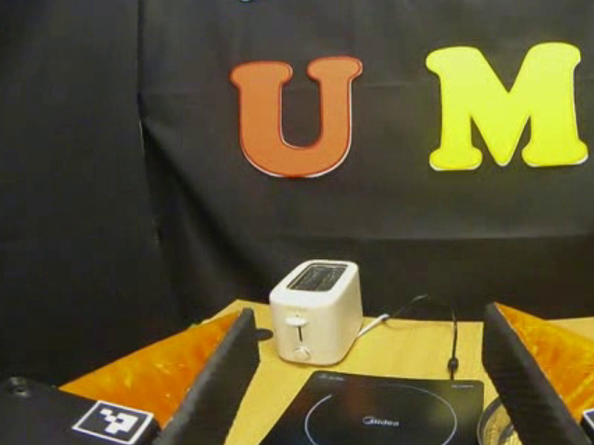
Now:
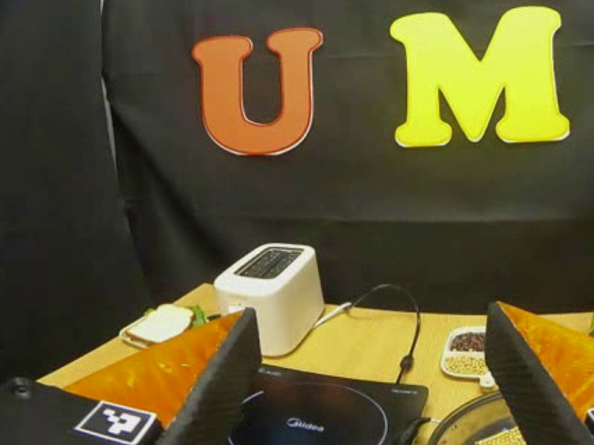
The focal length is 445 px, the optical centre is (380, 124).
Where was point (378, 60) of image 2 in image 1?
[414, 90]
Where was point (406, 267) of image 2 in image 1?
[437, 281]
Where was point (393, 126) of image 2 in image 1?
[428, 151]
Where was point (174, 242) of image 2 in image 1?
[204, 258]
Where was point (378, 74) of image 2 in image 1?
[414, 103]
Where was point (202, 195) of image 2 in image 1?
[236, 214]
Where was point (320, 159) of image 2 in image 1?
[355, 181]
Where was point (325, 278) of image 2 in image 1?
[364, 291]
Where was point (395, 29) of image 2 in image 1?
[430, 61]
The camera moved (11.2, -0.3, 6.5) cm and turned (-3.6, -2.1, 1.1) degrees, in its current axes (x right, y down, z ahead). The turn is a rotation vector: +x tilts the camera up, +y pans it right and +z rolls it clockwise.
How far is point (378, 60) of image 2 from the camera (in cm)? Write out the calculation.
In image 1: (414, 90)
Lens distortion: too large to triangulate
Depth by eye: about 88.2 cm
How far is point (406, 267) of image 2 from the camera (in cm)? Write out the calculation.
In image 1: (437, 281)
Lens distortion: too large to triangulate
Depth by eye: about 86.9 cm
